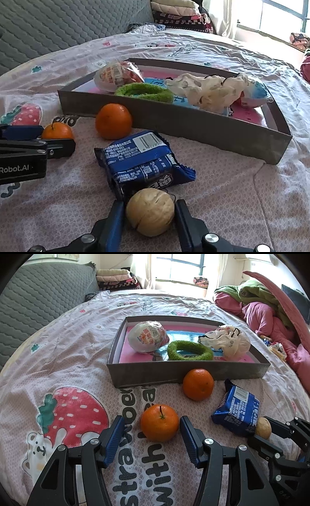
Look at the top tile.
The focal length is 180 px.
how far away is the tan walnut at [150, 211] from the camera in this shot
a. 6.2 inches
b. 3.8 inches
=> b
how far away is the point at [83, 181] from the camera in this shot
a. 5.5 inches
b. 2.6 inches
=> a
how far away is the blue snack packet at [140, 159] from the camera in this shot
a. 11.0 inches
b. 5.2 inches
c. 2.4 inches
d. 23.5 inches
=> b
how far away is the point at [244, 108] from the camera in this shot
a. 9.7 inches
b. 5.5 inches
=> a
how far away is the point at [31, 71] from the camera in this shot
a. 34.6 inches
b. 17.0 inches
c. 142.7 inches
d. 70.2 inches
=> b
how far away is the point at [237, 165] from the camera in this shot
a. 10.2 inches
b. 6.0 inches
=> b
